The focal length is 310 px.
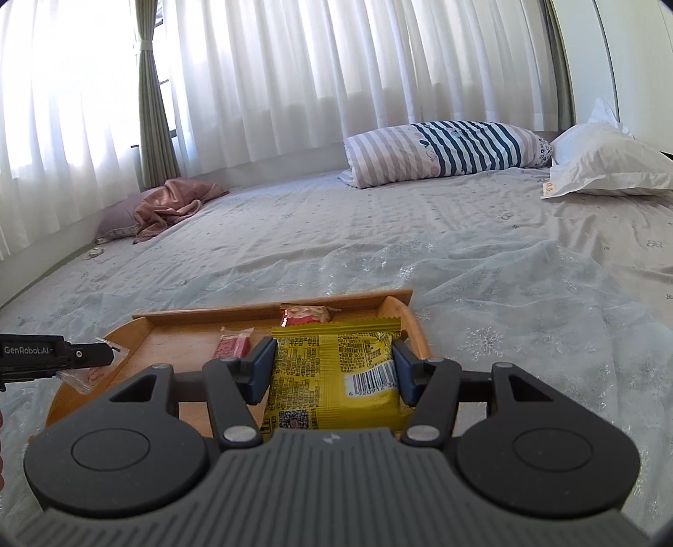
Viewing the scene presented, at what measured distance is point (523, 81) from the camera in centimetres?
124.4

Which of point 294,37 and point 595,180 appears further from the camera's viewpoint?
point 294,37

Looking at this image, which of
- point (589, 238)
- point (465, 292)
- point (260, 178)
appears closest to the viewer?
point (465, 292)

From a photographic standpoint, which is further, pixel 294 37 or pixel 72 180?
pixel 294 37

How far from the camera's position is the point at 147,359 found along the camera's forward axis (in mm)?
310

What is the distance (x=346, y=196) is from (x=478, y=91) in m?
1.059

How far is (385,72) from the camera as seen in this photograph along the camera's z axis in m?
1.349

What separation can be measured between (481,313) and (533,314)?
0.060 meters

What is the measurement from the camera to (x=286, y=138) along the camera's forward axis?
1.548 m

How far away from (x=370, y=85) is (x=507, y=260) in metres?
1.370

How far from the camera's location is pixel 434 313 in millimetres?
316

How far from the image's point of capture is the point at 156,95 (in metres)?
1.348

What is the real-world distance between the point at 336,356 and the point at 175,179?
1.759 m

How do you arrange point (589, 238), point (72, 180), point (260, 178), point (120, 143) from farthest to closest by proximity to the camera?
point (260, 178) > point (120, 143) > point (72, 180) > point (589, 238)

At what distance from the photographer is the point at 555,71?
1.161 metres

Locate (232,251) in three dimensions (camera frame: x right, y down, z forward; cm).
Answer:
(-21.6, -3.7, 64.7)

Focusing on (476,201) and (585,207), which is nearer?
(585,207)

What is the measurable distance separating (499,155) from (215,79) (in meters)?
1.481

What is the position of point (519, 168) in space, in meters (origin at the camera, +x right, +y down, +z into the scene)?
(0.740, -0.400, 1.052)

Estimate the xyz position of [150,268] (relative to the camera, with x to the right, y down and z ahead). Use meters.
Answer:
(-0.428, 0.000, 0.646)

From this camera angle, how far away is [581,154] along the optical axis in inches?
24.69

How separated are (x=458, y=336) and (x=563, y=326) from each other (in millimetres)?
118

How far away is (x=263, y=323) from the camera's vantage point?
0.348 meters
